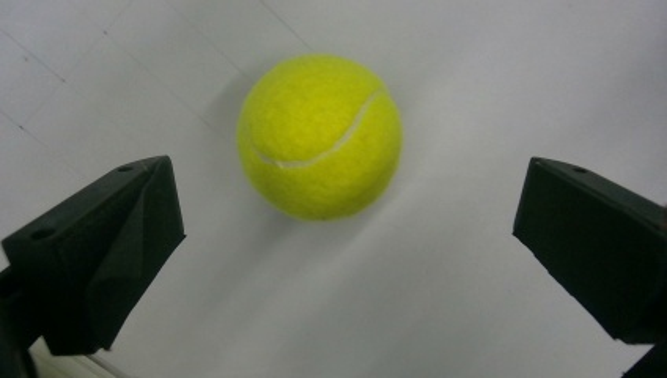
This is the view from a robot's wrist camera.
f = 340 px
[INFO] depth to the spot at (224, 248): 179 millimetres
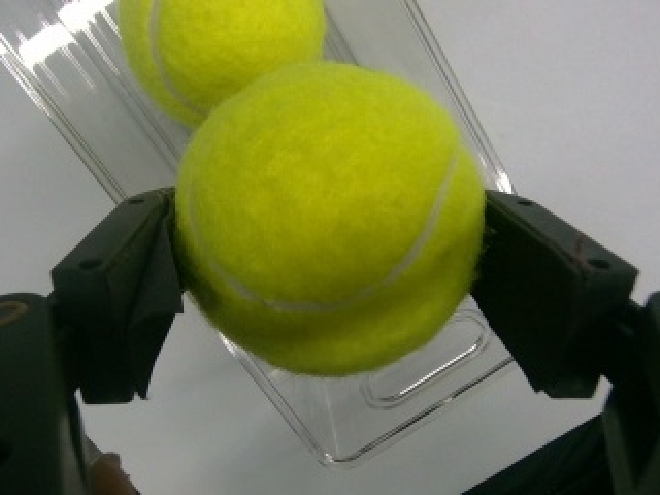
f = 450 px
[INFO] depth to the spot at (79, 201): 190 millimetres
